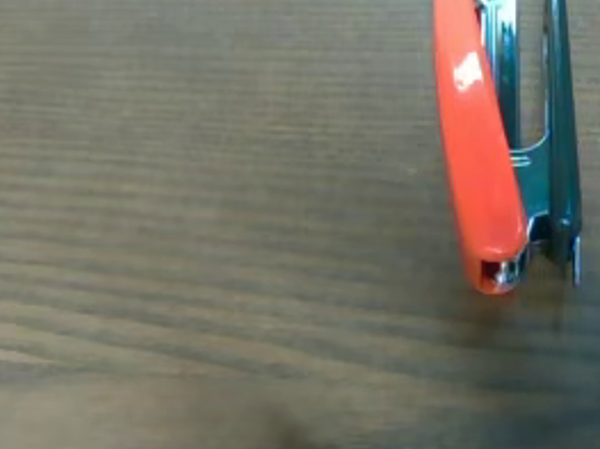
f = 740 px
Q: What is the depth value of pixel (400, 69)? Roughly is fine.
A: 9 inches
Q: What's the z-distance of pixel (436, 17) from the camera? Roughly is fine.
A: 9 inches
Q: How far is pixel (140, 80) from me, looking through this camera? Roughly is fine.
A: 10 inches
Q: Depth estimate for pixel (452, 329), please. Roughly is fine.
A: 7 inches
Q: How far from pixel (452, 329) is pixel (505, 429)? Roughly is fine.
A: 1 inch
